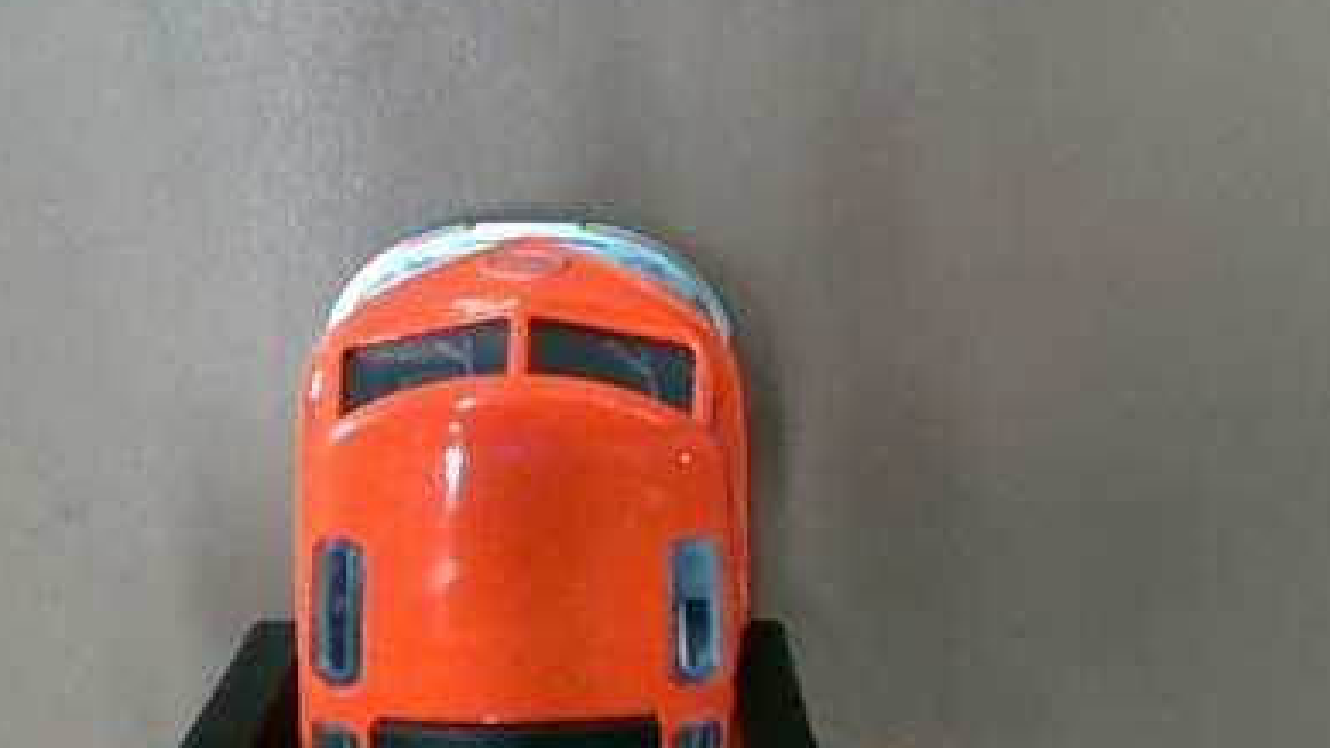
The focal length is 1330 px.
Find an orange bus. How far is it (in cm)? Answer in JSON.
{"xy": [522, 427], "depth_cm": 13.0}
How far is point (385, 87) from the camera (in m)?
0.175
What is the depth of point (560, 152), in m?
0.175
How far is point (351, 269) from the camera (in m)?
0.176
